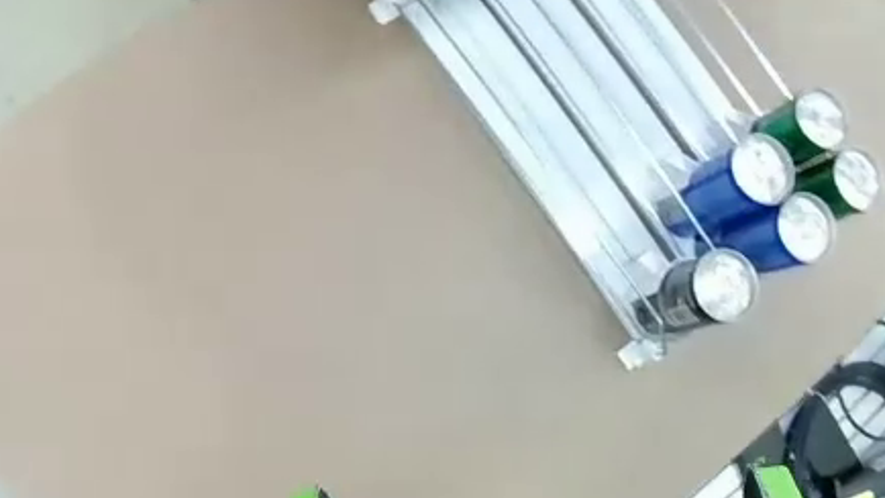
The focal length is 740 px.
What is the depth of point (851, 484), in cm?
76.1
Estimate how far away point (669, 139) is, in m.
0.636
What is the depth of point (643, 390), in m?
0.612
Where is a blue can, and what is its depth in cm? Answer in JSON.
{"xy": [737, 186], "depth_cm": 49.7}
